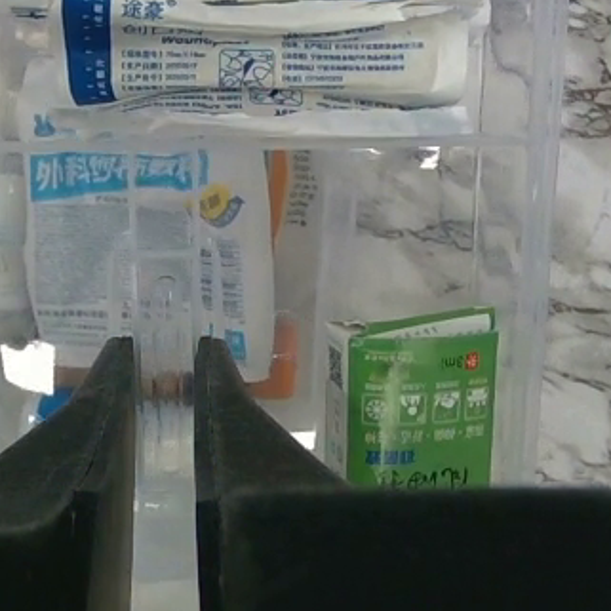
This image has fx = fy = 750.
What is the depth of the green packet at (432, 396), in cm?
15.8
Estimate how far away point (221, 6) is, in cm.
14.7
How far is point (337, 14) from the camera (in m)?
0.149
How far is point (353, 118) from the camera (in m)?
0.157
